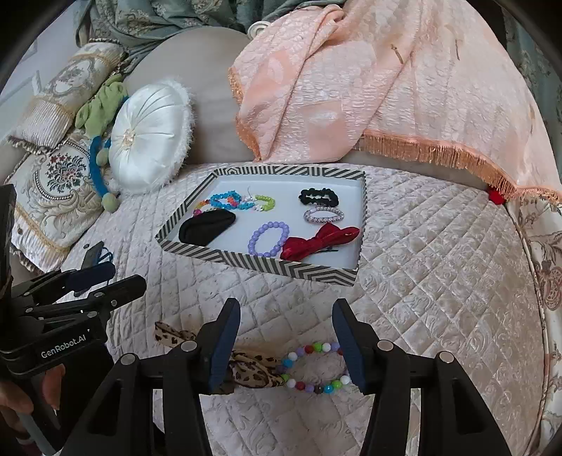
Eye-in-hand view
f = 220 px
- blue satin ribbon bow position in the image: Blue satin ribbon bow not visible.
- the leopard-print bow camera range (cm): 16
